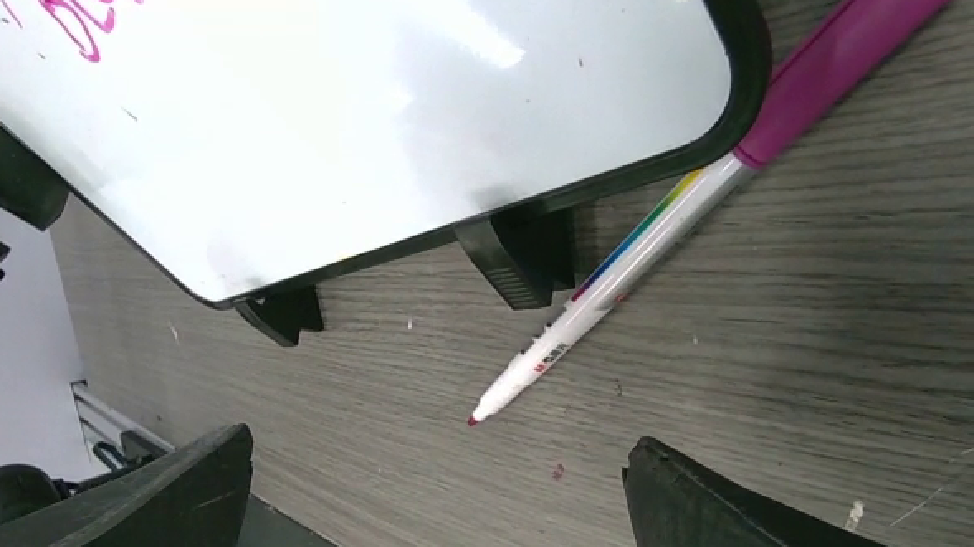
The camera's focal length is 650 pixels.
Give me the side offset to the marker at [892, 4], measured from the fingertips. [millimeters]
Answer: 81 mm to the right
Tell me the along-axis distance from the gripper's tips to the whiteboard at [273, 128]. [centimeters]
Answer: 8.6 cm
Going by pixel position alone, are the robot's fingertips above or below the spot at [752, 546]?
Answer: Above
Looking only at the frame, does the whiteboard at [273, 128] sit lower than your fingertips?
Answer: Nope
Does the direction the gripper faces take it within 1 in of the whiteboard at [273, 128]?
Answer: Nope
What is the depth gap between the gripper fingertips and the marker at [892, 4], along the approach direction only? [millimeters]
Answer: 40 mm
